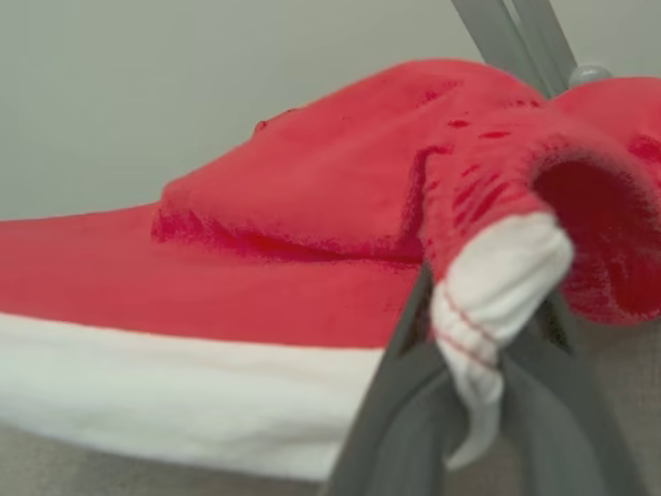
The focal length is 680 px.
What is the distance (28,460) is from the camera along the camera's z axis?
35.8cm

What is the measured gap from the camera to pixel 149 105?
0.767 metres

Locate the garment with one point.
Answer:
[238,255]

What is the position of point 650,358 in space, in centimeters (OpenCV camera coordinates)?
(9.5, 3.4, 19.3)

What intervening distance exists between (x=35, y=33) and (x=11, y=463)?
521 millimetres

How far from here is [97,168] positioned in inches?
34.63

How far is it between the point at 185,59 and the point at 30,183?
1.160ft

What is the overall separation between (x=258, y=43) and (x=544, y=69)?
0.272m

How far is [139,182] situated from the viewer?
873 mm

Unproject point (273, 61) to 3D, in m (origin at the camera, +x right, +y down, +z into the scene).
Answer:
(-0.053, -0.181, 0.666)

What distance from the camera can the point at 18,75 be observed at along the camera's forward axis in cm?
80.0

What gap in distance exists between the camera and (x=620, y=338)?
20.3 cm

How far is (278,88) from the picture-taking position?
27.15 inches

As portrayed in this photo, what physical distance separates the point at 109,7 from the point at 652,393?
0.646 m

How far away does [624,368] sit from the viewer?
0.643ft
